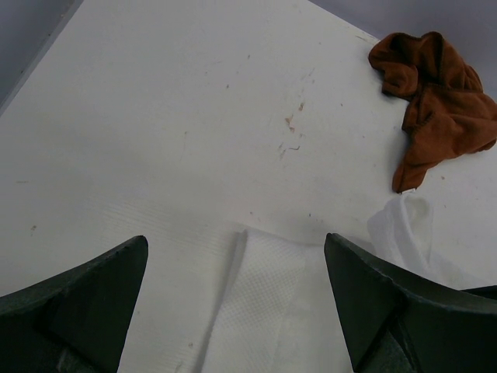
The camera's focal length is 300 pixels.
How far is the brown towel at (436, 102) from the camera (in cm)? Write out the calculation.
Actual size ≈ 19.0 cm
Edge pixels: (424, 35), (447, 159)
Size in pixels = sqrt((447 - 424)^2 + (159 - 35)^2) = 126 px
Distance = focal length * actual size / size in pixels = 300 * 19.0 / 126 = 45.2 cm
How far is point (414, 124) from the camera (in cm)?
45.2
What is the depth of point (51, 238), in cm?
29.3
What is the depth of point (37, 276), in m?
0.28
